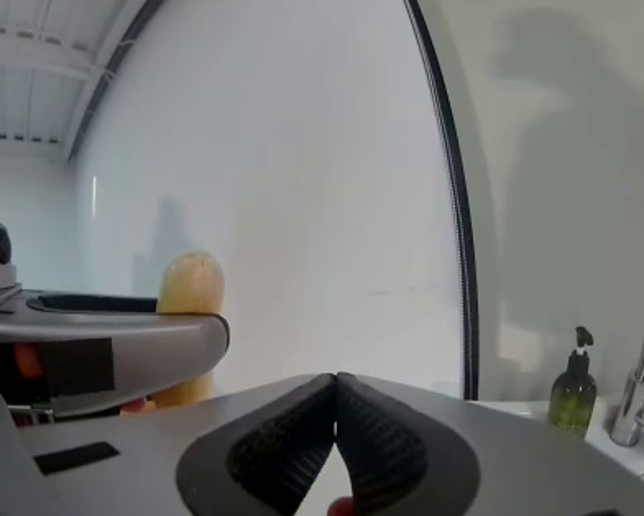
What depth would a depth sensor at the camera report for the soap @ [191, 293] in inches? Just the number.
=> 4.3
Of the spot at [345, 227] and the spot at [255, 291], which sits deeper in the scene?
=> spot at [255, 291]
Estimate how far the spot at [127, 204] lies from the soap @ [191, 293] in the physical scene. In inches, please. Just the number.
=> 52.1
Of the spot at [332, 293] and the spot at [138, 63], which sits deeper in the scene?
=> spot at [138, 63]
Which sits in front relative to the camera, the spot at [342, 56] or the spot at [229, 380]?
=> spot at [342, 56]
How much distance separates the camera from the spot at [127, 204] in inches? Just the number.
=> 40.9
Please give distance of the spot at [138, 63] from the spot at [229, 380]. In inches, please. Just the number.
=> 69.3
